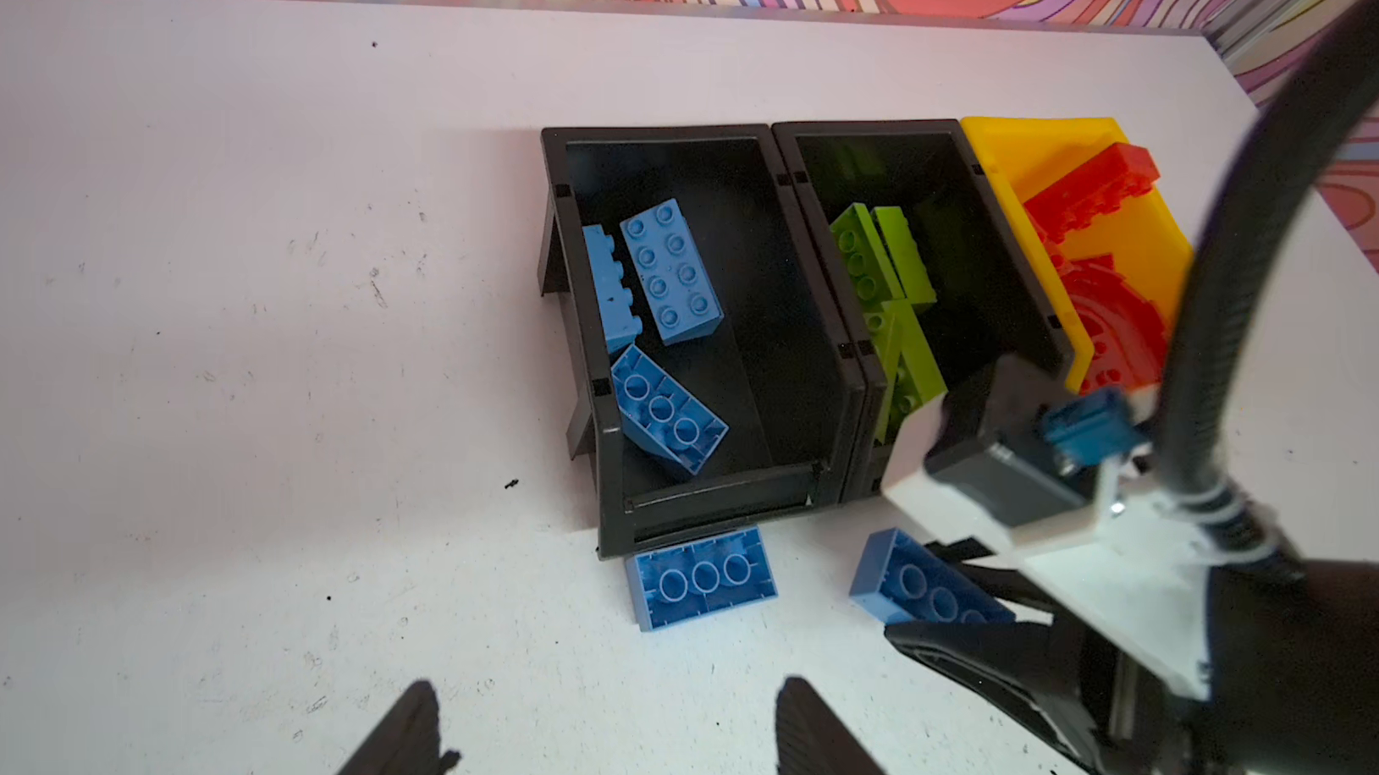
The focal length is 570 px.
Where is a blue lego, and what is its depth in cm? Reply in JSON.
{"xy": [708, 575], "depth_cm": 26.4}
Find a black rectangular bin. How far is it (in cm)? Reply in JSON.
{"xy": [776, 374], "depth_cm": 29.4}
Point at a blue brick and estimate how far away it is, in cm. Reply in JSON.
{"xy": [686, 314], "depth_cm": 29.0}
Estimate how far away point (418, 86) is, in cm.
36.3
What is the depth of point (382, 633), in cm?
25.0
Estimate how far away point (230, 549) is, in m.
0.250
